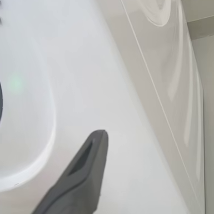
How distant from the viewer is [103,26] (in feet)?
0.676

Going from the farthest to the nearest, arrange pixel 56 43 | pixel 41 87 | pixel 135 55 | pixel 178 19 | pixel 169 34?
pixel 178 19 → pixel 169 34 → pixel 41 87 → pixel 135 55 → pixel 56 43

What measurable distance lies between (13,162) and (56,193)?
349 millimetres

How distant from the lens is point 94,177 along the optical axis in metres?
0.086

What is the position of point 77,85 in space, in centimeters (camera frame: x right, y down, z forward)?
(-2.6, -1.9, 25.2)

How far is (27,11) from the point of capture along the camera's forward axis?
213 mm

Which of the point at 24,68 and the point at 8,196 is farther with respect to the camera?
the point at 8,196

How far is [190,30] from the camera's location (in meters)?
0.924

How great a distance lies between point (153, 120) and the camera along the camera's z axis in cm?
27.3

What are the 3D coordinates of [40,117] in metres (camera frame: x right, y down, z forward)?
(-0.072, 0.011, 0.318)

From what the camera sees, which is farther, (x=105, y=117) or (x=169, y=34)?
(x=169, y=34)

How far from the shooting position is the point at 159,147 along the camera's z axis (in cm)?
28.6

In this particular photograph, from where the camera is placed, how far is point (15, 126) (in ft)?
1.144

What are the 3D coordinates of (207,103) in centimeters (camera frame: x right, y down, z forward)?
(26.5, -0.8, 68.9)

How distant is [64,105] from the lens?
0.896 feet

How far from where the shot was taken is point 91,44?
0.714ft

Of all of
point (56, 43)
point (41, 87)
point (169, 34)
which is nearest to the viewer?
point (56, 43)

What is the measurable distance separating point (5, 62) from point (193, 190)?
0.291 metres

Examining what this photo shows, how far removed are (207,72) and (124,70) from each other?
0.634 meters

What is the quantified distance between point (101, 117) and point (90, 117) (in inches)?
0.45

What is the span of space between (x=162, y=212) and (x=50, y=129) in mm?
193

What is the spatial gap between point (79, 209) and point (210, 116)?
632mm

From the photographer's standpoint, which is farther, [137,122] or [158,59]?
[158,59]
